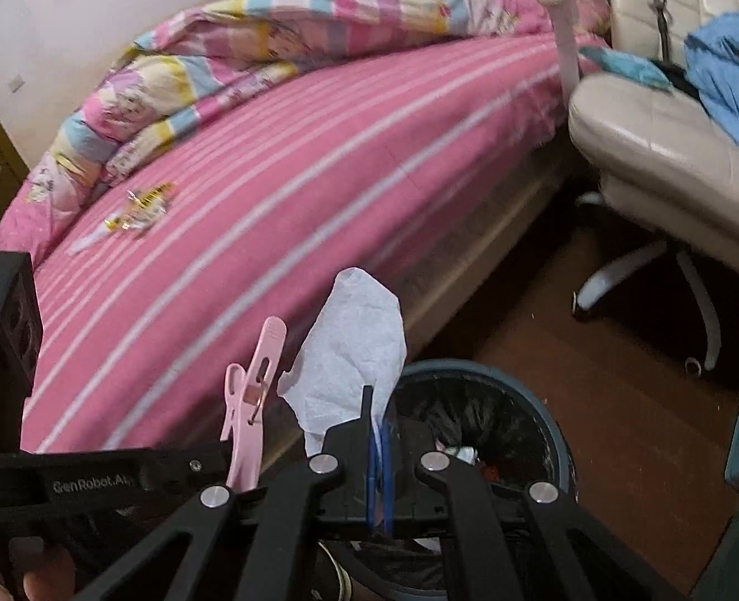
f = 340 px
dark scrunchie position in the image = not in the image
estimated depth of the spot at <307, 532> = 0.056 m
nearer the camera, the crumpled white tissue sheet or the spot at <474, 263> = the crumpled white tissue sheet
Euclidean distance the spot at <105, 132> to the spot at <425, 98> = 0.734 m
